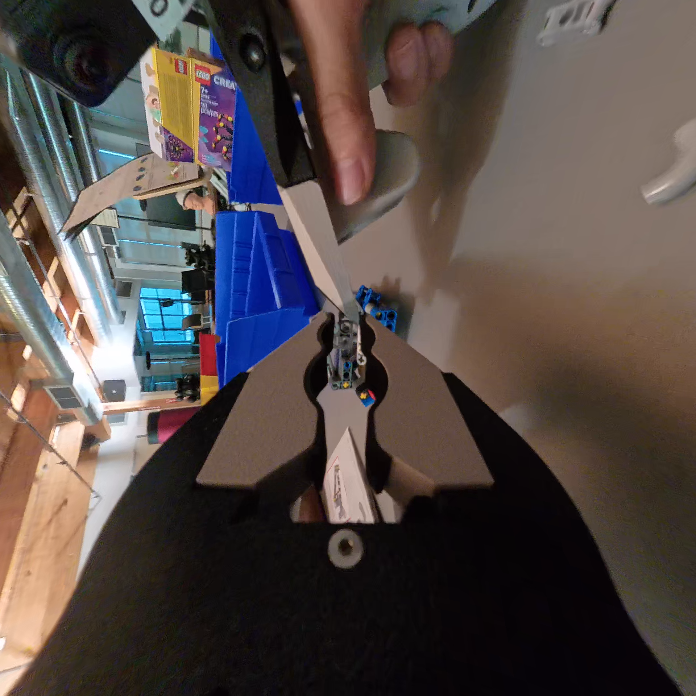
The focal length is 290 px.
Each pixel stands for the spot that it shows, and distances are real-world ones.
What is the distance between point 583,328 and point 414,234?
0.114 metres

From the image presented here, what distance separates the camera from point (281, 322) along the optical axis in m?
0.315

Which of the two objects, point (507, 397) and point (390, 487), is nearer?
point (390, 487)

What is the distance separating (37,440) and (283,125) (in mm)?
6555

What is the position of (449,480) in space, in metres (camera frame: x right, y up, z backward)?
(0.023, -0.029, -0.065)

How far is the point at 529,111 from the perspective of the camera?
0.121 m

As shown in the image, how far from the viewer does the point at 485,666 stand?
0.039 meters

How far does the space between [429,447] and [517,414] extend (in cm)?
7.9

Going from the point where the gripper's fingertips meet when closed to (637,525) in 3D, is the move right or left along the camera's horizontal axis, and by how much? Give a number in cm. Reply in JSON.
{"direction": "right", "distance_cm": 9.3}

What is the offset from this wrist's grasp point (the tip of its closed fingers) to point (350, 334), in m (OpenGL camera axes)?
(0.001, -0.006, -0.014)

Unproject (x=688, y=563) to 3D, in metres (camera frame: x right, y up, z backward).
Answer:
(0.098, -0.062, -0.084)

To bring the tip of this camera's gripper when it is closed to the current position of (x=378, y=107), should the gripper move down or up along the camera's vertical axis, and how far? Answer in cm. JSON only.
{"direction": "up", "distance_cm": 16.8}

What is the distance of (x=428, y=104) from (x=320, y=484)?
0.362 m

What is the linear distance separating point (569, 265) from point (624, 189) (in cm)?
2.6

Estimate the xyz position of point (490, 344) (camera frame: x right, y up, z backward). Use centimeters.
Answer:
(6.9, 0.2, -14.1)

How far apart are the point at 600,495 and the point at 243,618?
4.75 inches

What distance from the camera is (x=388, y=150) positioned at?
12.0cm

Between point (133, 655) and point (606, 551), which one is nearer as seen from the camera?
point (133, 655)

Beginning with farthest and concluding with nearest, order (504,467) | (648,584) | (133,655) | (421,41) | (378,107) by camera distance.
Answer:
(378,107)
(421,41)
(648,584)
(504,467)
(133,655)

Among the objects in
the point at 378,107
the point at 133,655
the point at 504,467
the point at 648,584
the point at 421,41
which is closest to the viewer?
the point at 133,655

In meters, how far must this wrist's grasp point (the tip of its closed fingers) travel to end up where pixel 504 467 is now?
0.101

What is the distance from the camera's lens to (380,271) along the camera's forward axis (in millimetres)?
225

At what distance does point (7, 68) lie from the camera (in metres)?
3.278

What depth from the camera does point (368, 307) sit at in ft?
0.637

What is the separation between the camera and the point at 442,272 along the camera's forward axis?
168 millimetres

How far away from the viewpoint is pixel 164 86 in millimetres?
409

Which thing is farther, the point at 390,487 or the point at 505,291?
the point at 505,291
